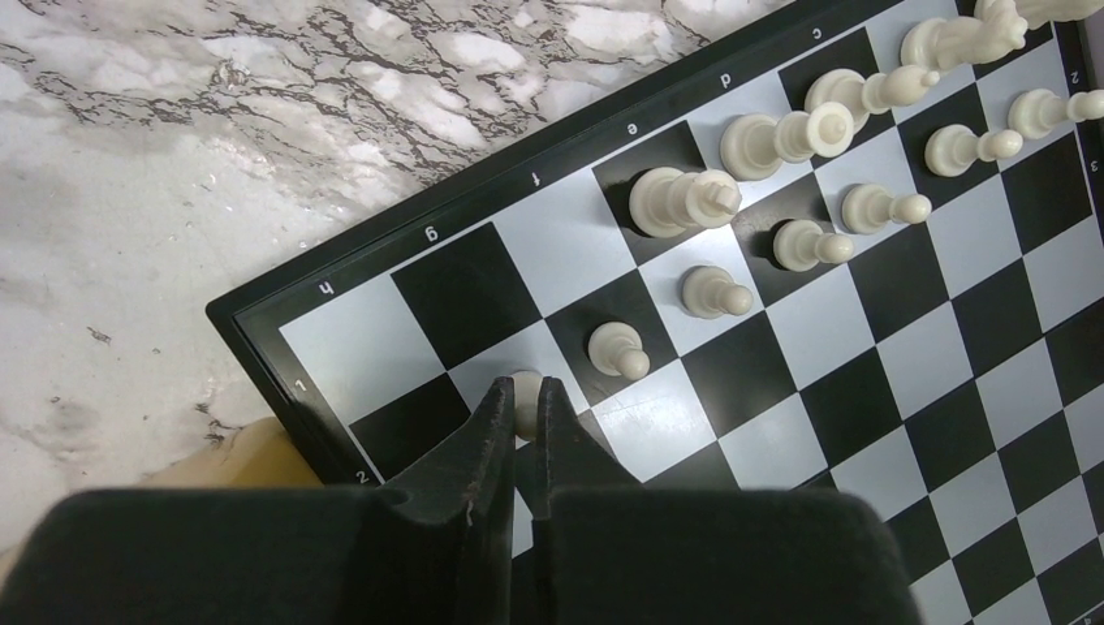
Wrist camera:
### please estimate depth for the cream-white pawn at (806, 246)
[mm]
167 mm

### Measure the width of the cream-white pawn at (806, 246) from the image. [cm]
1.4 cm

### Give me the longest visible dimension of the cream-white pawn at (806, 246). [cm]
2.3 cm

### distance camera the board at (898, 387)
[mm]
193 mm

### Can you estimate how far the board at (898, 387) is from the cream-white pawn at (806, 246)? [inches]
2.7 in

